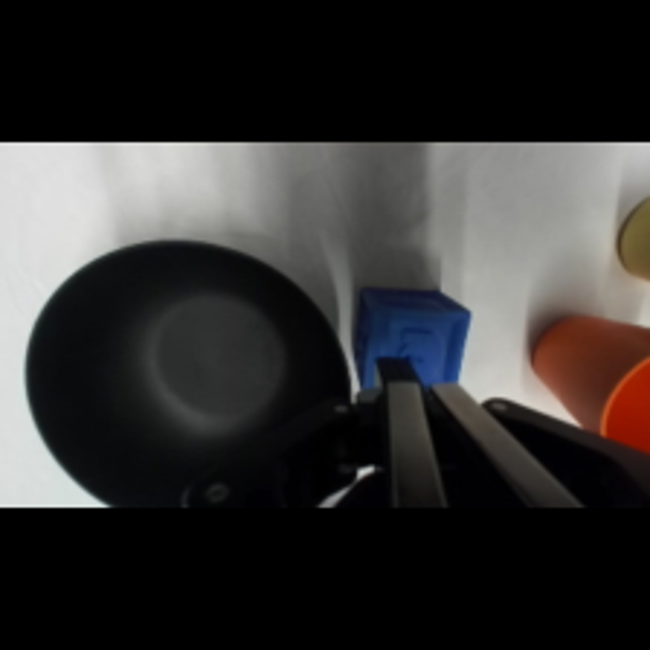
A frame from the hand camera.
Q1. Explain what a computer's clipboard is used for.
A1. A clipboard temporarily holds copied or cut data so it can be pasted elsewhere.

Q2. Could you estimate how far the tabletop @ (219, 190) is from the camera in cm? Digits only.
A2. 22.1

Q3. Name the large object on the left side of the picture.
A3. It is a black bowl.

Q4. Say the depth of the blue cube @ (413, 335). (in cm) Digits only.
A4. 19.7

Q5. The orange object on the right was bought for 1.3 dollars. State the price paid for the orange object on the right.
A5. The orange object on the right cost 1.3 dollars.

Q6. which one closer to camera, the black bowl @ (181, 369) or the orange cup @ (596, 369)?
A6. orange cup

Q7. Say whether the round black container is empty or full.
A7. The round black container is empty.

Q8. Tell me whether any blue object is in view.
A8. Yes, there is one.

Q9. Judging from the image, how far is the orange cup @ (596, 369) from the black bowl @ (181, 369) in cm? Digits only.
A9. 26.0

